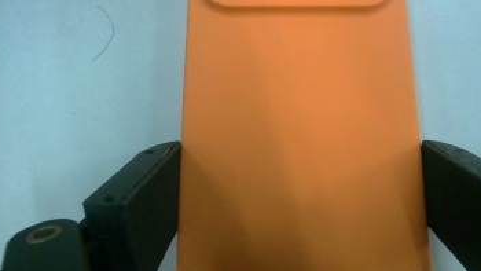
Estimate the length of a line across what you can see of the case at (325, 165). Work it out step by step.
Real size ≈ 6.8 cm
Edge pixels: (182, 165), (419, 165)
Size in pixels = 419 - 182 = 237 px
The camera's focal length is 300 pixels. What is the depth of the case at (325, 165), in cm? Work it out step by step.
Distance from the camera = focal length * real size / size in pixels = 300 * 6.8 / 237 = 8.6 cm
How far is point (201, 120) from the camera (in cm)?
8.7
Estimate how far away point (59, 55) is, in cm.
11.0
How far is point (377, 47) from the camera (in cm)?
9.1
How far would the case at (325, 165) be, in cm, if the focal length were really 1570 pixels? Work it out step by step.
Distance from the camera = focal length * real size / size in pixels = 1570 * 6.8 / 237 = 45.0 cm
